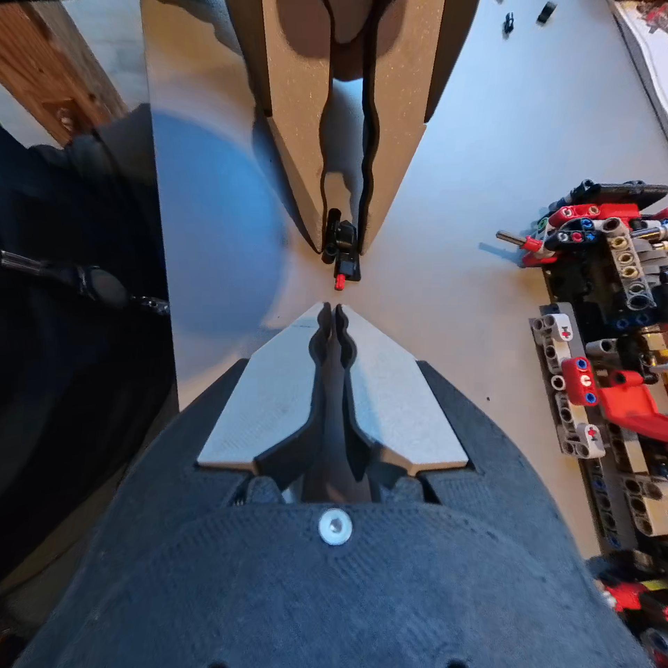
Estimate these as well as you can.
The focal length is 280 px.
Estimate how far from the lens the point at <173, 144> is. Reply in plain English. It's about 17.5 centimetres away.
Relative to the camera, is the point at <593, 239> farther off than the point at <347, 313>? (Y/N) Y
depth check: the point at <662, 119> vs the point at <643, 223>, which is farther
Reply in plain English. The point at <662, 119> is further away.
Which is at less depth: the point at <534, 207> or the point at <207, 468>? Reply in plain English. That would be the point at <207, 468>.
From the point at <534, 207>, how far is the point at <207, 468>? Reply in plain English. Estimated: 23.0 centimetres.
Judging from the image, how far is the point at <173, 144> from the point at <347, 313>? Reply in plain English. Just about 16.0 centimetres.
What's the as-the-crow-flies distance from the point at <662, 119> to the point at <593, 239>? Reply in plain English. Close to 16.9 centimetres.
